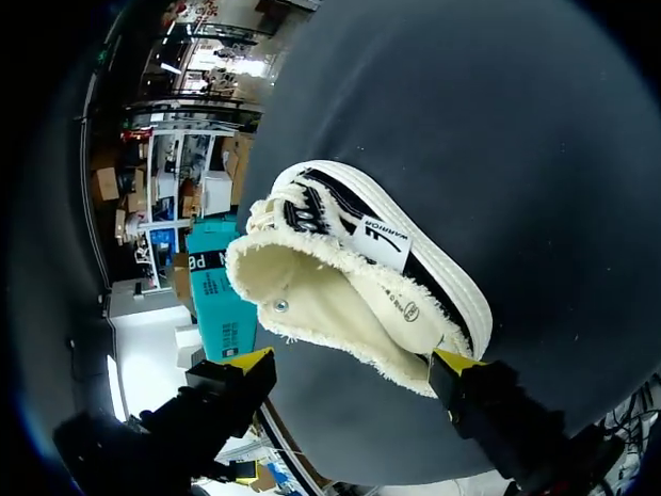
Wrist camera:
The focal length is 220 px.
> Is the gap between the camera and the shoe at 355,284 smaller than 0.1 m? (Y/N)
N.
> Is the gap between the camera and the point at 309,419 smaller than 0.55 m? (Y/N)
Y.
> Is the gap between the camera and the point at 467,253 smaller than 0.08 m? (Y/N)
N.
